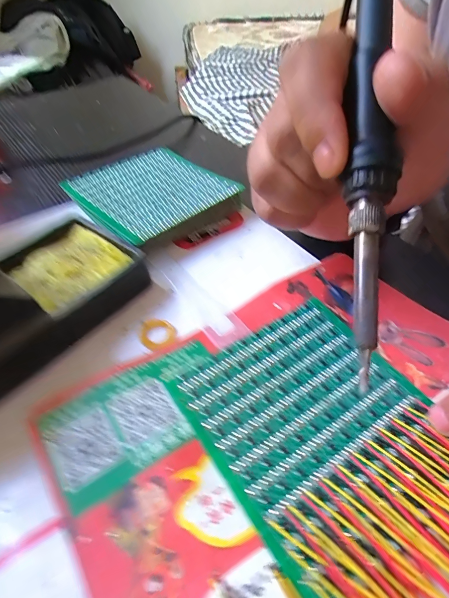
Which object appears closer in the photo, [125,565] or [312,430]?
[125,565]

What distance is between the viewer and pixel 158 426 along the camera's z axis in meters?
0.149

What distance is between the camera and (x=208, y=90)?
1012 millimetres

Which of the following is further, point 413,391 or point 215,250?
point 215,250

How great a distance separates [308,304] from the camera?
0.193 meters

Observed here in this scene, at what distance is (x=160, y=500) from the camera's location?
133 millimetres

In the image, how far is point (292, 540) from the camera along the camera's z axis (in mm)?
122

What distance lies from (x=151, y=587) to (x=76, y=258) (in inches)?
6.46

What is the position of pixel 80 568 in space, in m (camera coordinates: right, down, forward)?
(-0.049, 0.092, 0.120)

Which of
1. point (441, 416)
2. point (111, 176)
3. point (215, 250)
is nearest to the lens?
point (441, 416)

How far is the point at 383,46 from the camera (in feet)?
0.432

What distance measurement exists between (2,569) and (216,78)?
1.228m

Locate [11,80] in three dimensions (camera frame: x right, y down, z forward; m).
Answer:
(-0.637, -0.654, 1.058)

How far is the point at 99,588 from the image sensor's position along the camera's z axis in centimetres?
11.6

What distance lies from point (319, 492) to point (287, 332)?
74mm

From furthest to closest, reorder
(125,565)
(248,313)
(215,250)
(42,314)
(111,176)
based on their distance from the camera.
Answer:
(111,176), (215,250), (248,313), (42,314), (125,565)

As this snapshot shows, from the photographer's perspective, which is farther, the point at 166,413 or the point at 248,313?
the point at 248,313

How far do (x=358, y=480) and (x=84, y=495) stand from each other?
10.5 centimetres

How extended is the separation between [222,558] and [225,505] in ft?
0.053

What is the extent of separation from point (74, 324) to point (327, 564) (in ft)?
0.491

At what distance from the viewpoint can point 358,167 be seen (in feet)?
0.415

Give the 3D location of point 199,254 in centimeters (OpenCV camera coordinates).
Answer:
(-1.7, -3.0, 23.8)

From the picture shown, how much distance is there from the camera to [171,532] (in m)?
0.126
